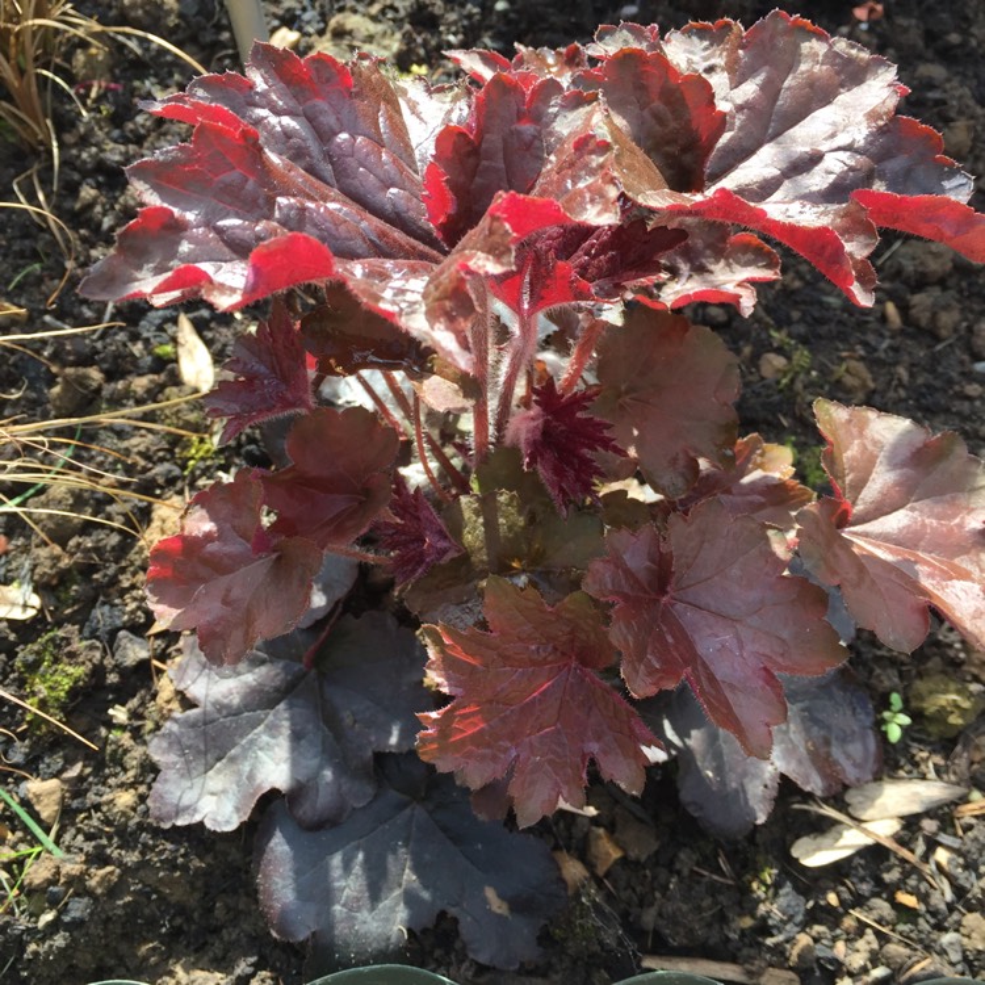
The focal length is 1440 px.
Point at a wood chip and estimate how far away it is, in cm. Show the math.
Position in the image: (900, 797)
Edges: (847, 803), (967, 791)
Span in the image = sqrt((967 - 847)**2 + (803 - 791)**2) = 121 px
Physical span ~ 3.3 cm
Distance from the camera = focal length * physical span / span in the image = 1440 * 3.3 / 121 = 39.3 cm
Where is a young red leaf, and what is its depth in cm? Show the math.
Position in the image: (715, 617)
Edges: (610, 533), (820, 673)
Span in the image = sqrt((820 - 610)**2 + (673 - 533)**2) = 252 px
Physical span ~ 5.5 cm
Distance from the camera = focal length * physical span / span in the image = 1440 * 5.5 / 252 = 31.4 cm
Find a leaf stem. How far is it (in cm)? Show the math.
Position in the image: (481, 377)
Edges: (477, 465), (483, 284)
Span in the image = sqrt((483 - 477)**2 + (465 - 284)**2) = 181 px
Physical span ~ 4.0 cm
Distance from the camera = focal length * physical span / span in the image = 1440 * 4.0 / 181 = 31.8 cm
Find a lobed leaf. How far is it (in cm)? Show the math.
Position in the image: (406, 875)
Edges: (259, 864), (561, 885)
Span in the image = sqrt((561 - 259)**2 + (885 - 864)**2) = 303 px
Physical span ~ 7.7 cm
Distance from the camera = focal length * physical span / span in the image = 1440 * 7.7 / 303 = 36.6 cm
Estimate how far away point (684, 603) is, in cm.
32.2
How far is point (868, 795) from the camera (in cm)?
39.4
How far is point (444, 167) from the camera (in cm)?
29.2
